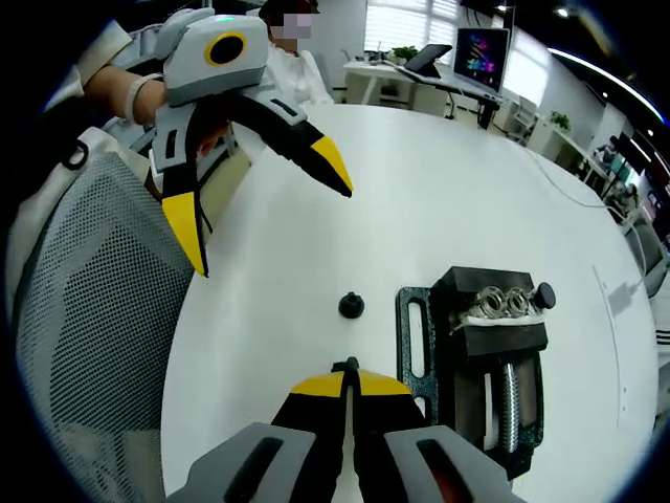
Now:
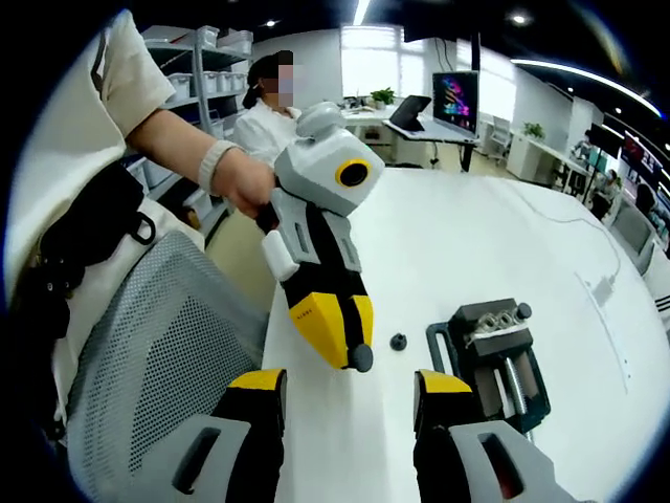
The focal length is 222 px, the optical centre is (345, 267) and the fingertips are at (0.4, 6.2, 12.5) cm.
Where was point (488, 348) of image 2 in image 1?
[483, 344]
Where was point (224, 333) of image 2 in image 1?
[152, 271]
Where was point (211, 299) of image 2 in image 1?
[141, 231]
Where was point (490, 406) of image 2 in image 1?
[467, 429]
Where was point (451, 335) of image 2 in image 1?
[432, 310]
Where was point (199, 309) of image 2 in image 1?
[126, 241]
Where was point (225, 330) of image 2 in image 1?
[154, 267]
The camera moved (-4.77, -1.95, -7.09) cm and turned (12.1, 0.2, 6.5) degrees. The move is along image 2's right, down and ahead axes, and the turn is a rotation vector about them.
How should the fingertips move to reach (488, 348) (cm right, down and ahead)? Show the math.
Match in image 1: (483, 344)
Lens distortion: too large to triangulate
Depth by eye: about 16.7 cm
Right of the camera: about 13.4 cm
Down from the camera: about 7.6 cm
Offset = (right, down, depth) - fingertips = (13.4, 7.6, 16.7) - (0.4, 6.2, 12.5) = (13.0, 1.4, 4.2) cm
Between the fingers? no
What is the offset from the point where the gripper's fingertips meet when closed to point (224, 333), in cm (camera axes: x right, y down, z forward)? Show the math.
Match in image 1: (152, 271)
Lens distortion: too large to triangulate
Depth by eye: about 21.3 cm
Right of the camera: about -13.4 cm
Down from the camera: about 7.4 cm
Offset = (right, down, depth) - fingertips = (-13.4, 7.4, 21.3) - (0.4, 6.2, 12.5) = (-13.8, 1.2, 8.8) cm
Between the fingers? no
